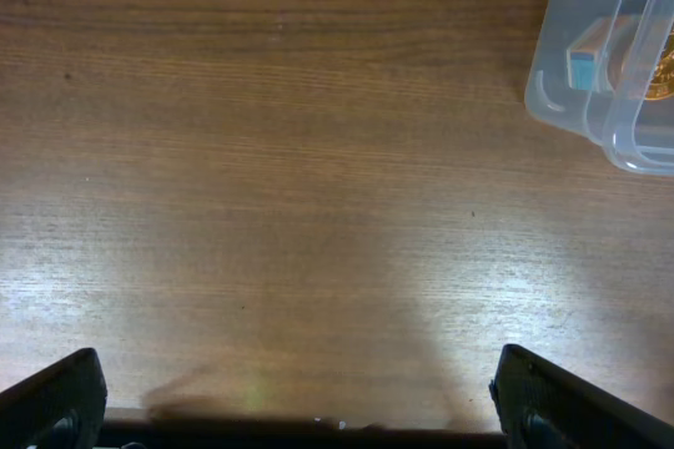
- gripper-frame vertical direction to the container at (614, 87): up
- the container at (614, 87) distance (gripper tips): 17.1 centimetres
